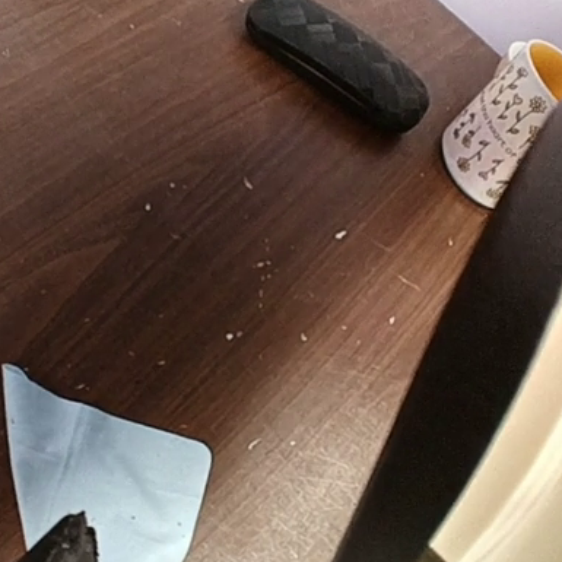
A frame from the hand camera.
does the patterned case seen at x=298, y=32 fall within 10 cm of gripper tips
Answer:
No.
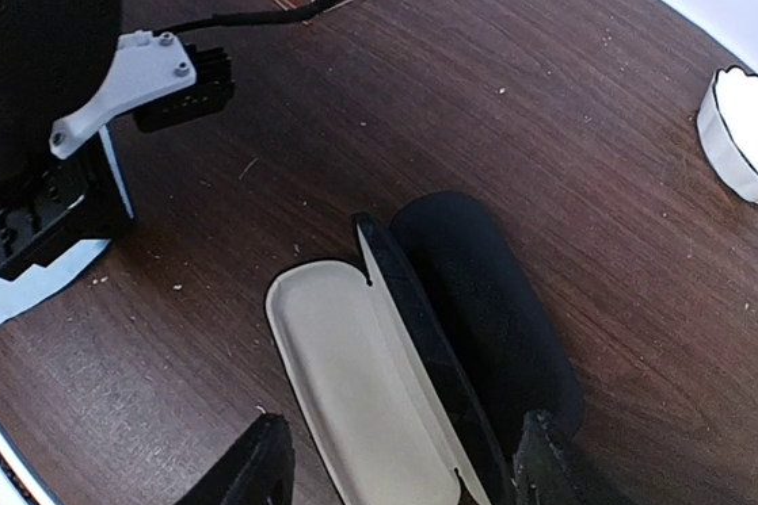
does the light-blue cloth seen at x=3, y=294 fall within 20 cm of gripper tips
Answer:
No.
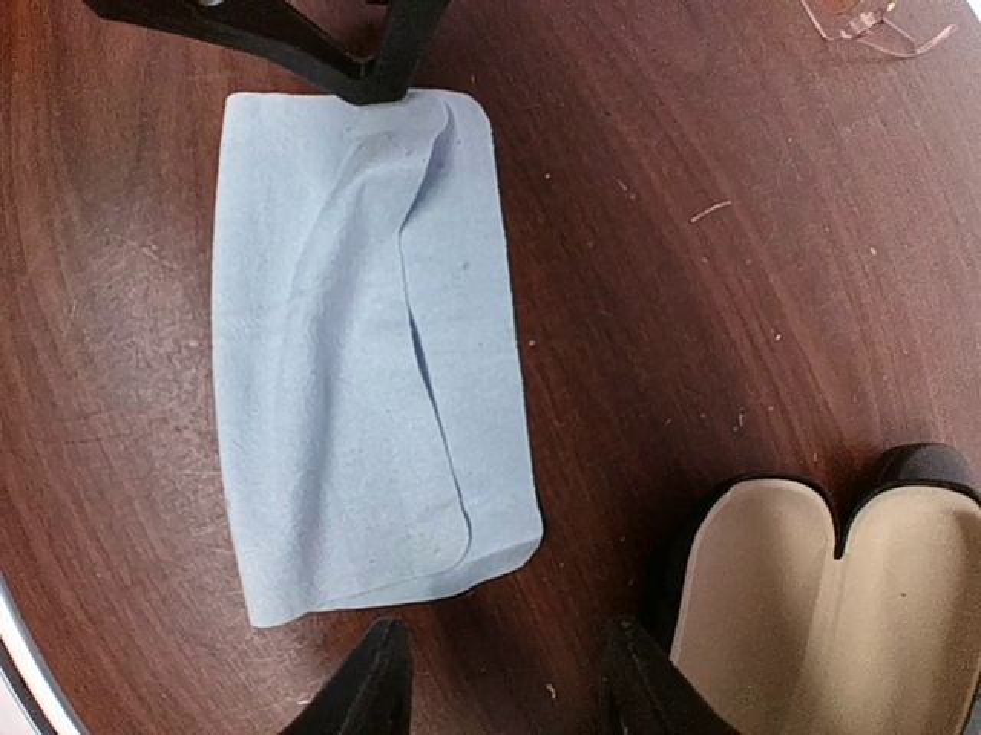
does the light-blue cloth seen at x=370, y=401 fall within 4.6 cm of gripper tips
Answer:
No.
